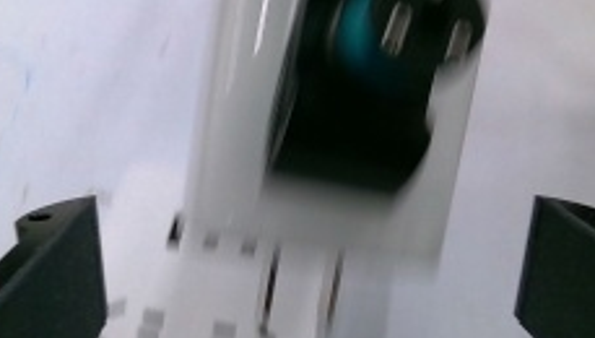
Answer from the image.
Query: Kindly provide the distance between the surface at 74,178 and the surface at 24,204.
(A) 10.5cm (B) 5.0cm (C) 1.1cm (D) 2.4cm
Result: (D)
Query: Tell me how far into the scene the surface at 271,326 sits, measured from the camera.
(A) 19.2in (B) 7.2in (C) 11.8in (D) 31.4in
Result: (B)
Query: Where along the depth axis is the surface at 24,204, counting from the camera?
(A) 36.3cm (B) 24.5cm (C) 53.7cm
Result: (B)
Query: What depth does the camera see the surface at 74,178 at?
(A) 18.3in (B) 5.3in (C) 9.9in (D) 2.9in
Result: (C)
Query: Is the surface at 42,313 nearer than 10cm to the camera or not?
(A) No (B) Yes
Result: (B)
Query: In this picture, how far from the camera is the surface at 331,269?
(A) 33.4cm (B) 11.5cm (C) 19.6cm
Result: (C)
